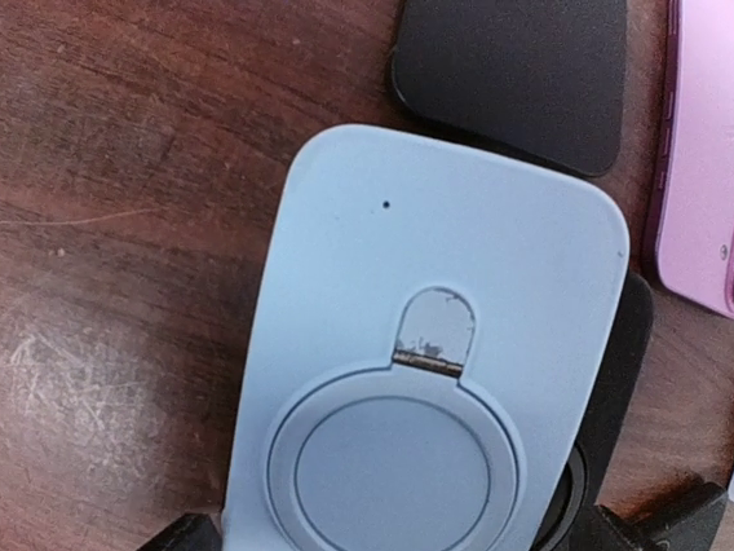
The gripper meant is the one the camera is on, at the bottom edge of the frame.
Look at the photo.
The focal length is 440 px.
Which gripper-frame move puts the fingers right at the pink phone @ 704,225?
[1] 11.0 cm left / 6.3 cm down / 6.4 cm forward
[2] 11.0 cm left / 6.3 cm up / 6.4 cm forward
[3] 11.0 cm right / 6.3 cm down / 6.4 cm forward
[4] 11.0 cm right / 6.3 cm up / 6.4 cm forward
[4] 11.0 cm right / 6.3 cm up / 6.4 cm forward
